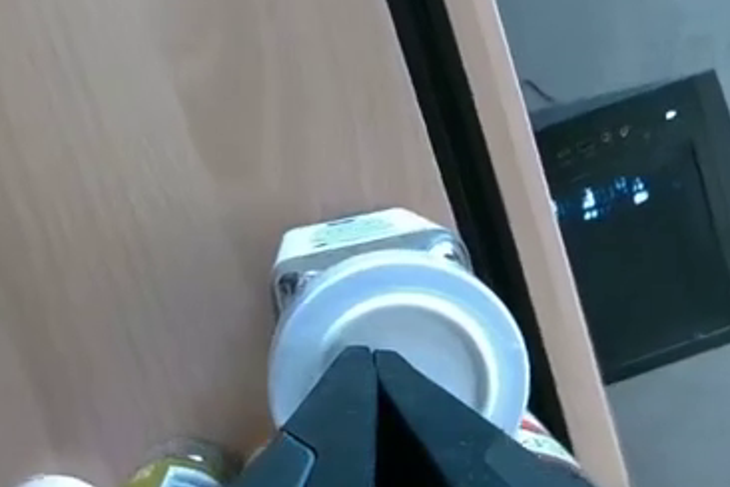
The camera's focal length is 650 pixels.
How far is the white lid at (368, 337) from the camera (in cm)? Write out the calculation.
Actual size ≈ 4.2 cm
Edge pixels: (274, 335), (523, 342)
Size in pixels = √((523 − 274)² + (342 − 335)²) = 249 px
Depth = focal length × actual size ÷ size in pixels = 650 × 4.2 ÷ 249 = 11.0 cm
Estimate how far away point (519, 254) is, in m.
0.233
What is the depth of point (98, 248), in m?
0.208
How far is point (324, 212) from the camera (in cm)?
20.6
